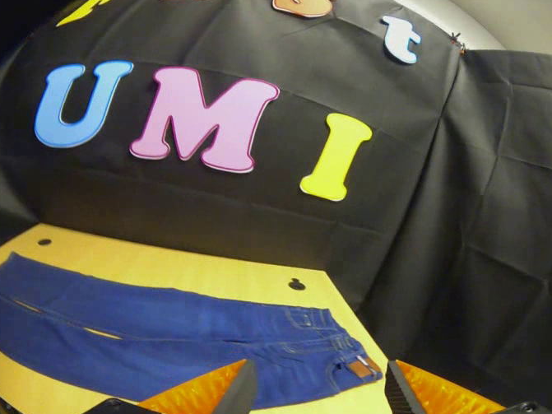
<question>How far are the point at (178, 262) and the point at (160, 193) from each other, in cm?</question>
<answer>23.5 centimeters</answer>
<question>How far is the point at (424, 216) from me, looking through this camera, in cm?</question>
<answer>89.3 centimeters</answer>
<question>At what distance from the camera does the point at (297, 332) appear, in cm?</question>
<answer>53.0 centimeters</answer>
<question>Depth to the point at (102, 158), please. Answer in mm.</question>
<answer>644 millimeters</answer>
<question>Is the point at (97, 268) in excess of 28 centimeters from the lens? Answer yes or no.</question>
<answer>yes</answer>
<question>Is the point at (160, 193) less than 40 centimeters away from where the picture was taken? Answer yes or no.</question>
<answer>no</answer>
